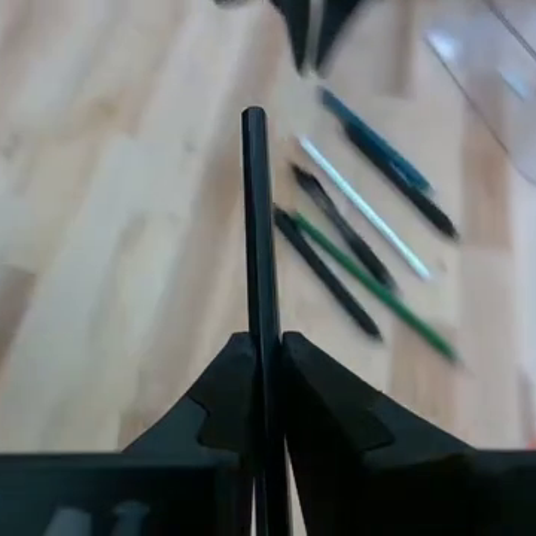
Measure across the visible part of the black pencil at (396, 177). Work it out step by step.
Physical size ≈ 14.2 cm
Edge pixels: (344, 124), (456, 237)
Size in pixels = √((456 − 344)² + (237 − 124)²) = 159 px
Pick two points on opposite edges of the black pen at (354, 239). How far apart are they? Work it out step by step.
Physical size ≈ 13.4 cm
Edge pixels: (295, 165), (393, 288)
Size in pixels = √((393 − 295)² + (288 − 165)²) = 157 px
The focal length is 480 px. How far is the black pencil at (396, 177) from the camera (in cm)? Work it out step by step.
Depth = focal length × physical size ÷ size in pixels = 480 × 14.2 ÷ 159 = 42.9 cm
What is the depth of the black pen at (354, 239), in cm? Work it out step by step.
Depth = focal length × physical size ÷ size in pixels = 480 × 13.4 ÷ 157 = 41.0 cm
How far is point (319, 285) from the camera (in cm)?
37.0
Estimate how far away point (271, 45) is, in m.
0.50
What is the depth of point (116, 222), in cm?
39.3
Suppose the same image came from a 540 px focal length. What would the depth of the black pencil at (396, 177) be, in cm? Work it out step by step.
Depth = focal length × physical size ÷ size in pixels = 540 × 14.2 ÷ 159 = 48.2 cm
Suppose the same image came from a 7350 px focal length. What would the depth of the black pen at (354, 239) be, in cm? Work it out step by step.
Depth = focal length × physical size ÷ size in pixels = 7350 × 13.4 ÷ 157 = 627.3 cm
